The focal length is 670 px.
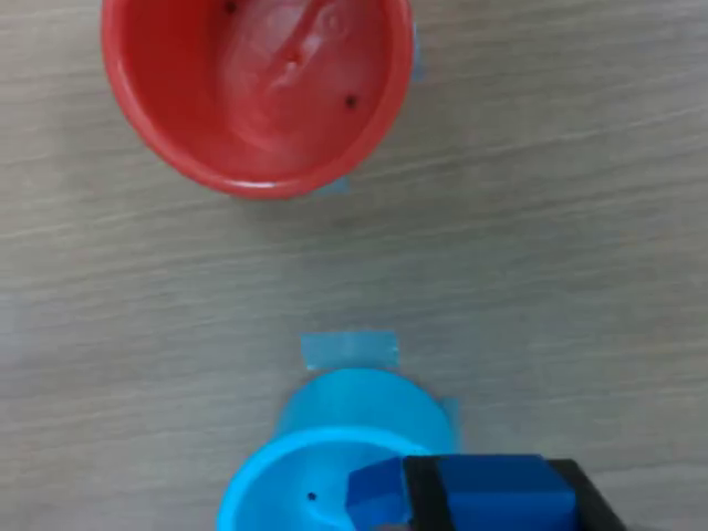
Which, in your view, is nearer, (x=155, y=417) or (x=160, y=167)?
(x=160, y=167)

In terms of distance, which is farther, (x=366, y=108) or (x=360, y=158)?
(x=366, y=108)

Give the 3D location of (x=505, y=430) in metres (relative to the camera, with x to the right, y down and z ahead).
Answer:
(0.070, 0.075, 0.313)

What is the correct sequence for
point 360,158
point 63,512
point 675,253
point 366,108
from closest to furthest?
1. point 360,158
2. point 366,108
3. point 675,253
4. point 63,512

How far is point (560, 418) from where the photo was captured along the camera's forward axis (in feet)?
1.01

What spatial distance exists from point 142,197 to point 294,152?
0.241ft

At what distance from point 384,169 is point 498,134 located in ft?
0.16

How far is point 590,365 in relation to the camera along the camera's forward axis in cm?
30.1

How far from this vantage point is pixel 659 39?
0.871 ft

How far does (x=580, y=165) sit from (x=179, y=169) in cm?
16.2

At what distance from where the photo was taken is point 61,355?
321mm

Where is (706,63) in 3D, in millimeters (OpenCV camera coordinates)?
(138, -80, 266)

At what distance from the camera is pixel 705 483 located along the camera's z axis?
0.31 m

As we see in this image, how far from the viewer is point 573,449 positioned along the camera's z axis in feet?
1.02

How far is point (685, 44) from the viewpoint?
10.44 inches

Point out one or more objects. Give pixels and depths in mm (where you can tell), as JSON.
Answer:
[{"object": "light-blue cup", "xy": [322, 470], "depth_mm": 318}, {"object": "red cup", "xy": [260, 87], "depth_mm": 276}, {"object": "blue cube", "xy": [502, 492]}]

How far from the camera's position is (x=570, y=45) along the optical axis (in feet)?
0.88

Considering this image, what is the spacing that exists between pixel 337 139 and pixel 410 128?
0.03m
